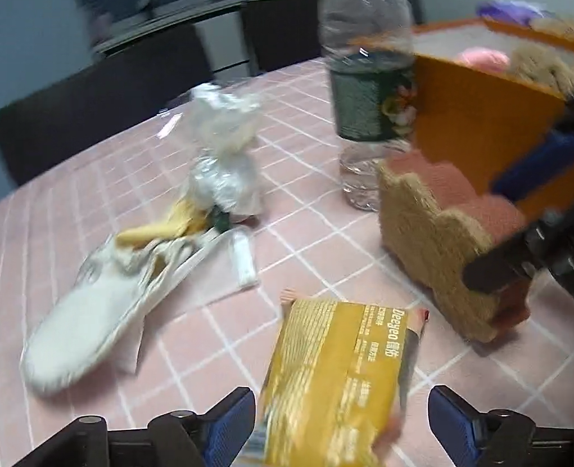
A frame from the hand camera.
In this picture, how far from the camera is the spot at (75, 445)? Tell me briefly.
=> Roughly 2.9 inches from the viewpoint.
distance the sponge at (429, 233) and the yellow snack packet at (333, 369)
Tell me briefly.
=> That's roughly 3.2 inches.
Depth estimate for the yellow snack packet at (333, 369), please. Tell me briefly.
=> About 7.1 inches.
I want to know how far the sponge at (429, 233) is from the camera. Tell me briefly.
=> That's 8.0 inches.
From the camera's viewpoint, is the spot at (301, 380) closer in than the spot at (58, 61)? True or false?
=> true
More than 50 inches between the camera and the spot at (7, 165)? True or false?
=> false
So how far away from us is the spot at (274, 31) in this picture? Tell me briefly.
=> Maybe 30.5 inches.
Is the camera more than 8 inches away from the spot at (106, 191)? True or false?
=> true
